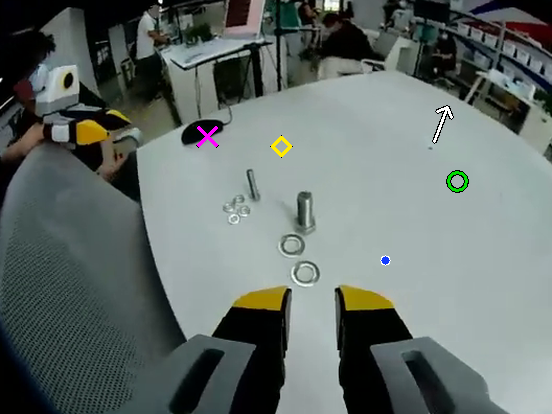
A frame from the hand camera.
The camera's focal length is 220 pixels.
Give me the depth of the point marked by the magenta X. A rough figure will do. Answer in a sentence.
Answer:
It's 498 millimeters away.
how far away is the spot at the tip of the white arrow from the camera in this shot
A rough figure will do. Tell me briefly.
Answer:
581 millimeters, roughly.
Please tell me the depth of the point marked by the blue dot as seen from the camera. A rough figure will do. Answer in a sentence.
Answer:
The camera is 264 millimeters from the point marked by the blue dot.
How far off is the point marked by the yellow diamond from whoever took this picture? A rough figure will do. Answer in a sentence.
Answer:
It's about 447 millimeters away.
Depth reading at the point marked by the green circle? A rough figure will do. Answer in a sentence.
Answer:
The point marked by the green circle sits about 339 millimeters away.
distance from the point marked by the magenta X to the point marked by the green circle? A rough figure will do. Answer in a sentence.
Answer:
They're about 576 millimeters apart.
